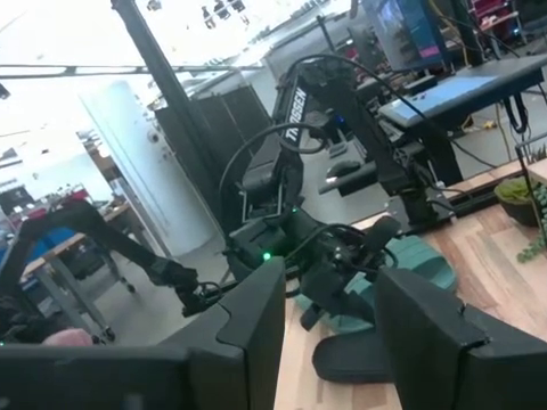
(1) Check: the surface at <211, 240> nearer than 10 feet to camera?
Solution: no
(2) Any idea how far the surface at <63, 115> is from the surface at <211, 240>? Roughly is fine. Spell it out.
Solution: seven feet
(3) Which object lies further away from the lens, the surface at <492, 85> or the surface at <63, 115>?
Solution: the surface at <63, 115>
(4) Nearer to camera: the surface at <37, 19>, or the surface at <11, 366>?
Solution: the surface at <11, 366>
(5) Distance of the surface at <64, 304> from the lens? Roughly is fine. Spell it out.
Solution: eleven feet
(6) Where along the depth axis is the surface at <115, 292>, counting from the camera? Roughly is fine. Spell it out.
Solution: sixteen feet
